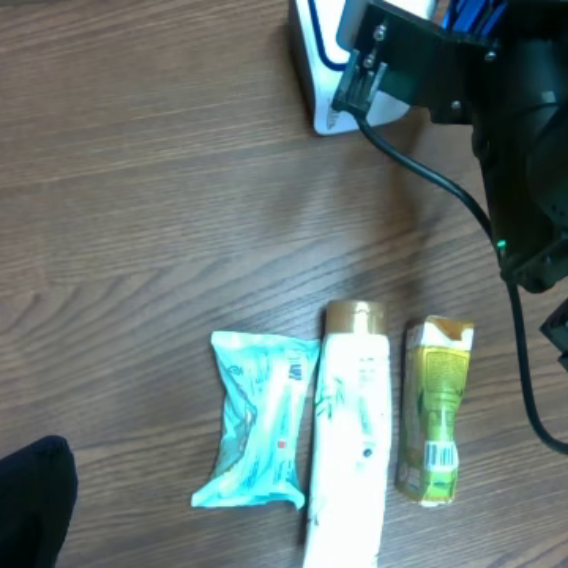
Q1. Which direction and how far sideways to align the fingertips with the teal packet at (264,362)?
A1. left by 5.3 cm

Q2. How far are the tips of the gripper jaws from the green packet at (439,338)?
A2. 29.4 cm

Q3. lateral delta fingertips to the white tube at (352,426)
A3. right by 1.2 cm

Q4. Tell me whether the jaws would still fall short of the white tube at (352,426) once pushed 10 cm along their axis. Write 1 for yes and 0 for no.
A4. 1

